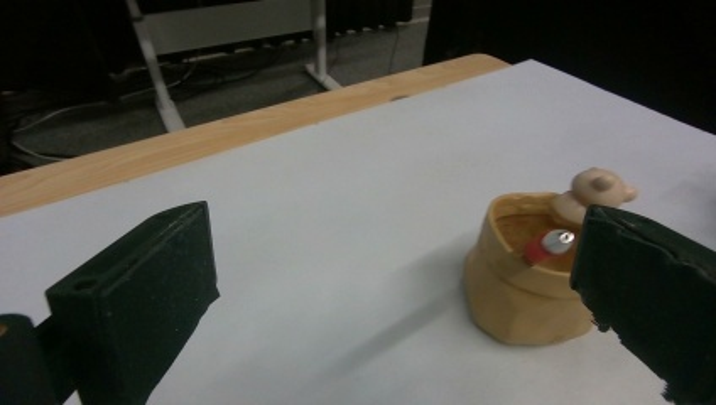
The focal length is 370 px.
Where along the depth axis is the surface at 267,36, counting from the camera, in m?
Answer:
Looks like 1.702 m.
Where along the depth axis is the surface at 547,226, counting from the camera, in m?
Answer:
Looks like 0.235 m.
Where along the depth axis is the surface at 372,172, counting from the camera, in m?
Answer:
Looks like 0.360 m.
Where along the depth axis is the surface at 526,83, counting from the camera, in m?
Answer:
Looks like 0.527 m.
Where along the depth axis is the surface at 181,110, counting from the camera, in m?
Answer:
Looks like 1.665 m.
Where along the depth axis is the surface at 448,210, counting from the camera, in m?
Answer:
Looks like 0.326 m.
